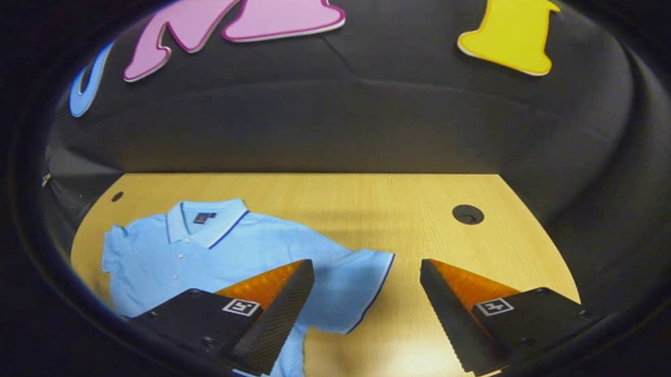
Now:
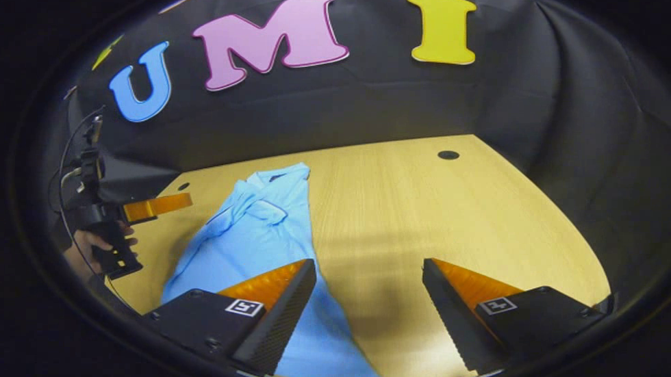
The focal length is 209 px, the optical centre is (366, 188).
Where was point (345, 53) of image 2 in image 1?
[337, 19]
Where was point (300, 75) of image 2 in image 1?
[252, 57]
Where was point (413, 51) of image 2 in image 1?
[462, 37]
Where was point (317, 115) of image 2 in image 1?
[275, 124]
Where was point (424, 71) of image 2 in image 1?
[468, 74]
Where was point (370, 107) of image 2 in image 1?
[364, 120]
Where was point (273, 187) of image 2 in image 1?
[202, 237]
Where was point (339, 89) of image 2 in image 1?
[315, 83]
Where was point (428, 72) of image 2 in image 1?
[473, 78]
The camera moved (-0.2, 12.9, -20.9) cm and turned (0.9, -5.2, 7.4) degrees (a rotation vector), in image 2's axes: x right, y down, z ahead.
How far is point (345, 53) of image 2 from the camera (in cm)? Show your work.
In image 1: (337, 19)
Lens distortion: too large to triangulate
Depth ≈ 37.3 cm
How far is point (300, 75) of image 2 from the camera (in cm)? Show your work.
In image 1: (252, 57)
Lens distortion: too large to triangulate
Depth ≈ 41.0 cm
